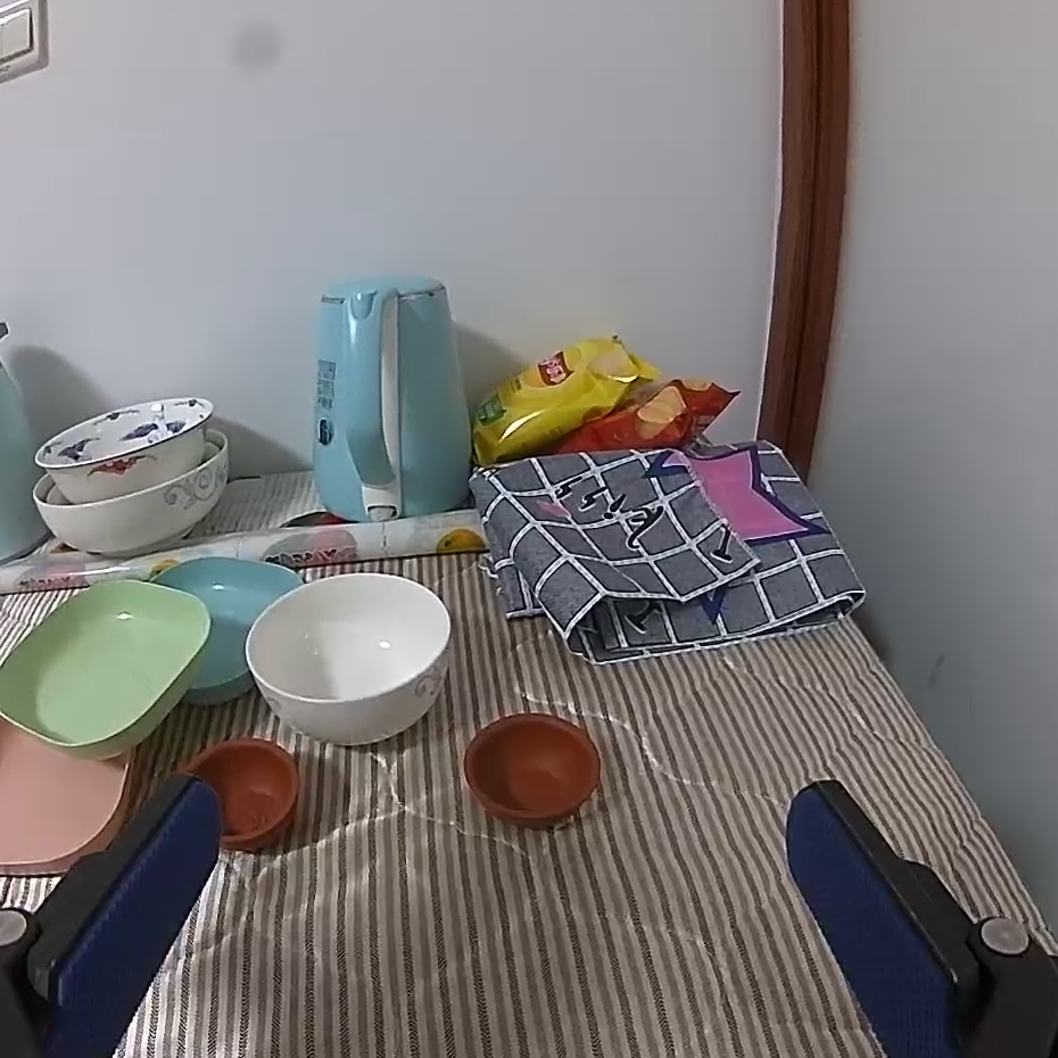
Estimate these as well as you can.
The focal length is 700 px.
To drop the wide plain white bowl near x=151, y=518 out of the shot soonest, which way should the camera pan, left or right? right
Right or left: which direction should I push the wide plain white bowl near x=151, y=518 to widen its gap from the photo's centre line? left
